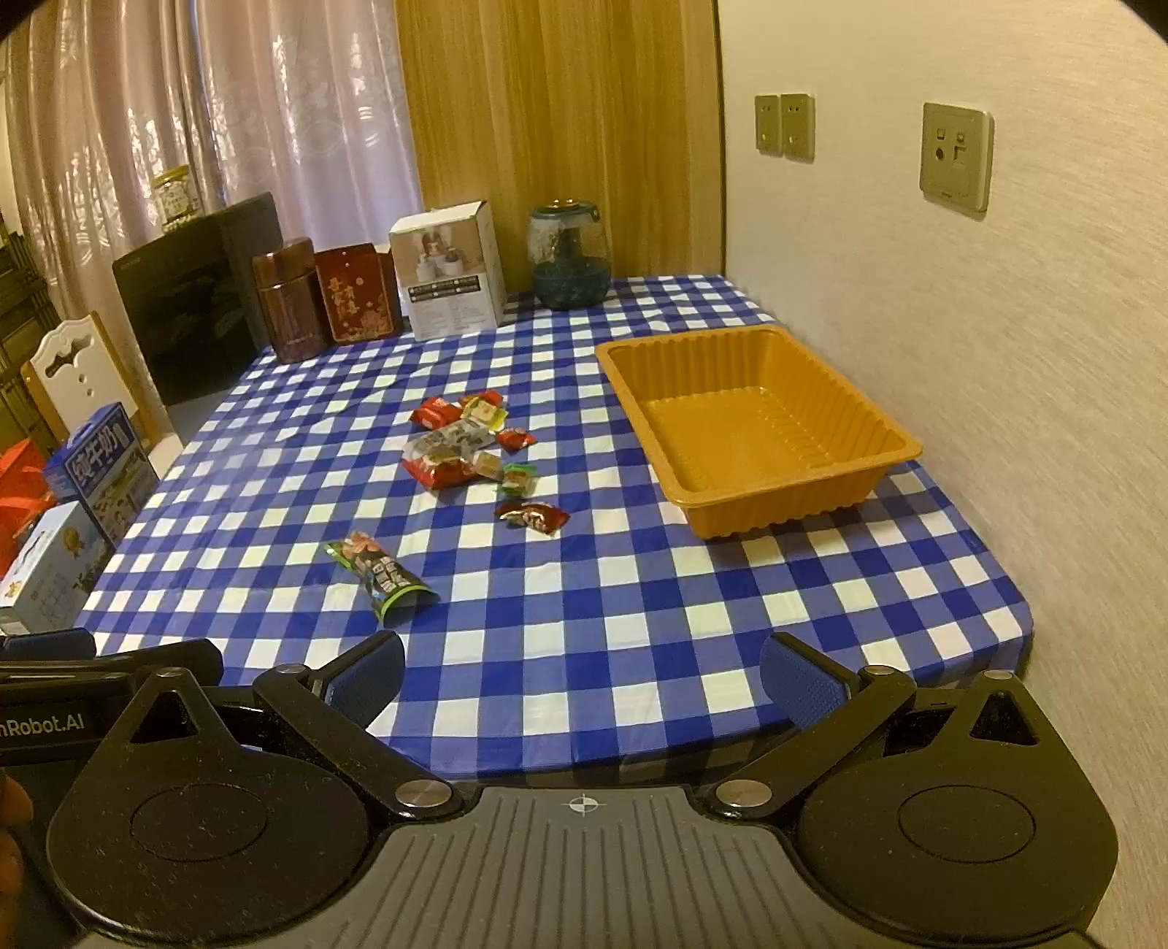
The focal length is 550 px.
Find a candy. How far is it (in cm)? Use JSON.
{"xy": [545, 518], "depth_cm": 43.6}
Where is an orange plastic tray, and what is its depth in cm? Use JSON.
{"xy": [752, 433], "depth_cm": 52.0}
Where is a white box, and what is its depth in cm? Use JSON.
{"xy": [447, 265], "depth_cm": 72.2}
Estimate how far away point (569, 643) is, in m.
0.35
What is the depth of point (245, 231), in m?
0.88
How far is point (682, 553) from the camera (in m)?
0.40
